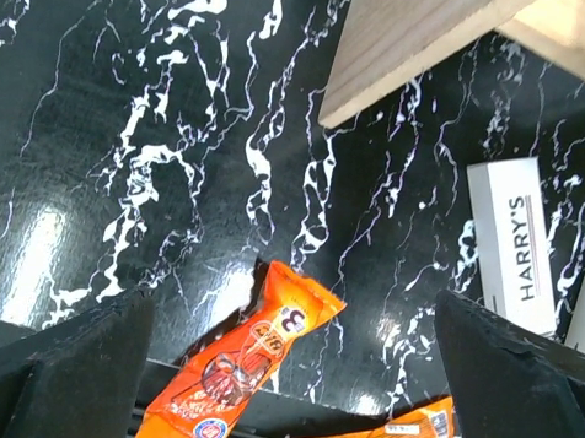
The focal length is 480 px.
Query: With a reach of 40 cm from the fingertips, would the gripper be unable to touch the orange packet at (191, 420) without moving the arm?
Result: no
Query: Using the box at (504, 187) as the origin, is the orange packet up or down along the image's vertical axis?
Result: down
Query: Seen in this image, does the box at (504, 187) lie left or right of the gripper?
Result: right
